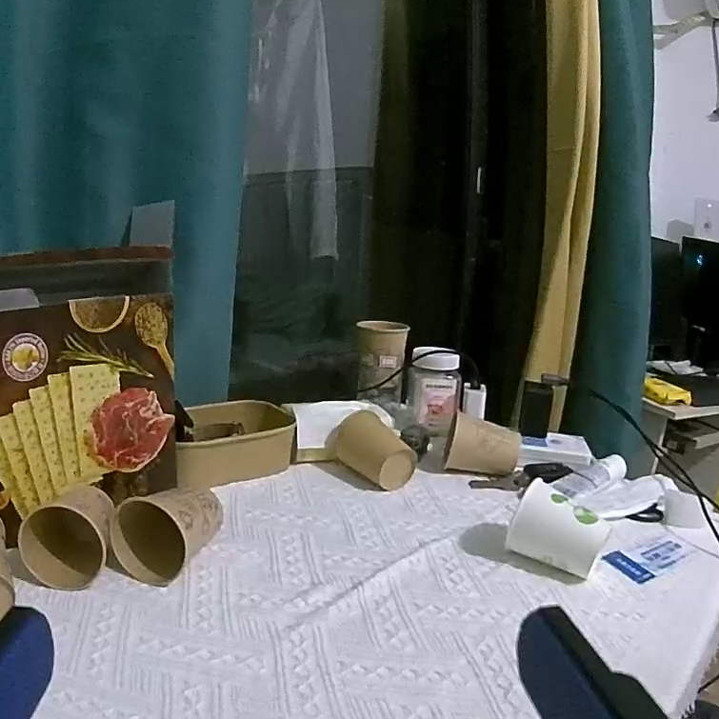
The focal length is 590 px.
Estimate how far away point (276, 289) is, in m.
1.551
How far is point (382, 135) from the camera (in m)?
1.282
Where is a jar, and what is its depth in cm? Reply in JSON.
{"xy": [434, 366], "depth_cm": 77.0}
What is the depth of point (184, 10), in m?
0.478
